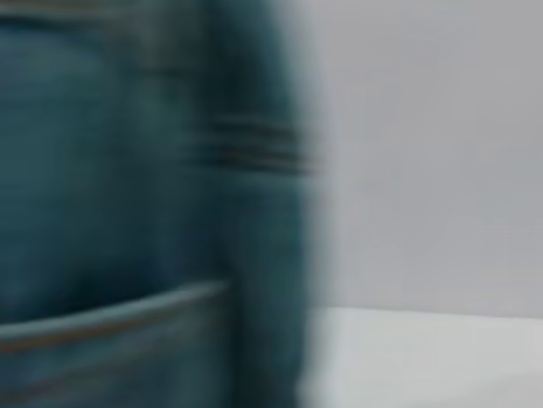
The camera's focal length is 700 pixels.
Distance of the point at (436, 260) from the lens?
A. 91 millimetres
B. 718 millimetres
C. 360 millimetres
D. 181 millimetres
C
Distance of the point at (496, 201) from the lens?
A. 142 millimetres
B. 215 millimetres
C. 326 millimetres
C
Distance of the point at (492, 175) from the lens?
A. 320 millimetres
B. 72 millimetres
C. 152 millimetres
A
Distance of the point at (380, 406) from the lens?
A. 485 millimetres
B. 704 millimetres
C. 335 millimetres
C
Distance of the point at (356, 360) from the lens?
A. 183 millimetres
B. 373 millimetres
B
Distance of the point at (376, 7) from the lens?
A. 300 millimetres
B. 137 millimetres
A
